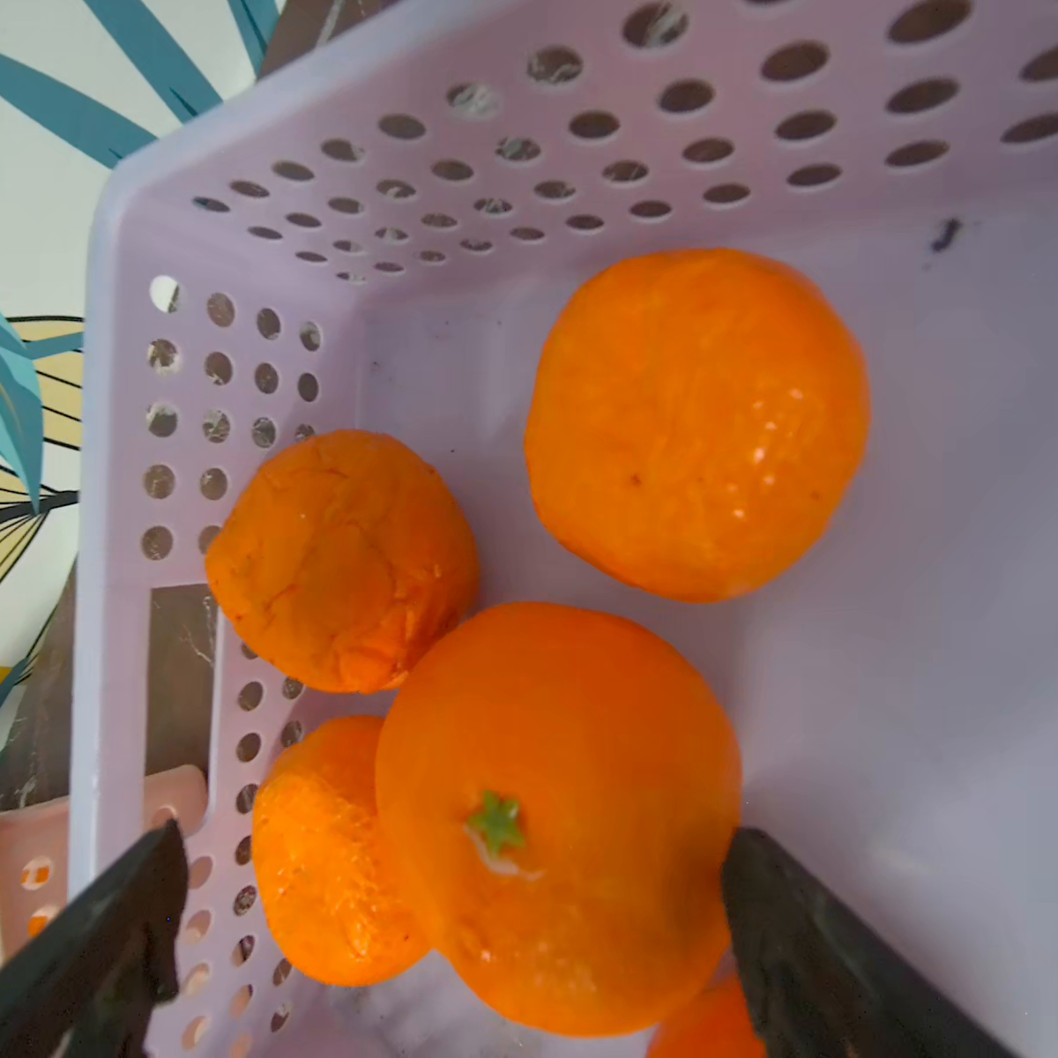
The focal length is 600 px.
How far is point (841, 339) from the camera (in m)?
0.096
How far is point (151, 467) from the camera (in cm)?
15.3
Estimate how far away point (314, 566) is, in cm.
13.2
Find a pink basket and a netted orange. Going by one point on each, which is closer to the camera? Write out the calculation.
Pink basket: at (1012, 689), depth ≈ 10.8 cm
Netted orange: at (342, 570), depth ≈ 13.1 cm
Comparison: 10.8 < 13.1
Closer to the camera: pink basket
